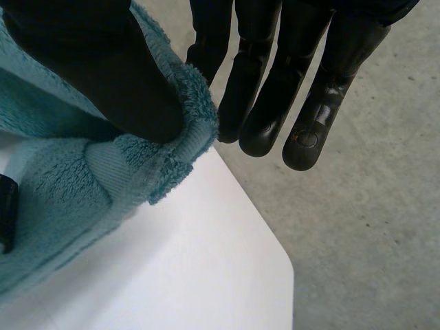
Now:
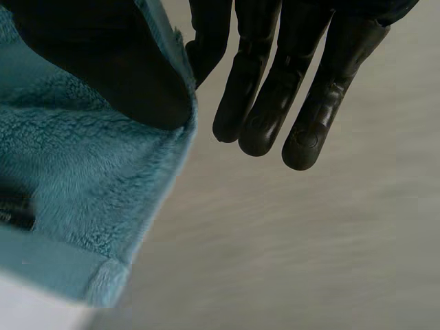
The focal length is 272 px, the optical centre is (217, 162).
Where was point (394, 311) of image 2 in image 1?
out of view
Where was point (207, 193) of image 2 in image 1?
[377, 175]
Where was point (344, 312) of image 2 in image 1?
out of view
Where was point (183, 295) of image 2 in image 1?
[374, 282]
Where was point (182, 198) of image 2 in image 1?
[352, 185]
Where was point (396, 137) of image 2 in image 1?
out of view
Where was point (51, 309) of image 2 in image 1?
[278, 292]
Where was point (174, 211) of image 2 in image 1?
[347, 199]
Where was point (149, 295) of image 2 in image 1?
[339, 286]
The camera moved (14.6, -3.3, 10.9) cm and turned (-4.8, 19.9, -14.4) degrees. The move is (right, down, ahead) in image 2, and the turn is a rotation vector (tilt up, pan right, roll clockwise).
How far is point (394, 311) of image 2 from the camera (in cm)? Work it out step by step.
Match in image 1: out of view, so can't triangulate
Depth by eye ≈ 67.2 cm
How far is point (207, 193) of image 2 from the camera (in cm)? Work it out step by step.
Match in image 1: (377, 175)
Lens distortion: small
Without the rotation = (377, 175) rotated by (4.8, -19.9, 14.4) degrees = (264, 176)
Disparity in x = 264 - 207 = 57 px
Pixels from centre = 264 - 217 = 47 px
Depth = (focal length * move right - pixels from centre * move ahead) / disparity = (272 * 14.6 - 47 * 10.9) / 57 = (3971.2 - 512.3) / 57 = 3458.9 / 57 = 60.7 cm
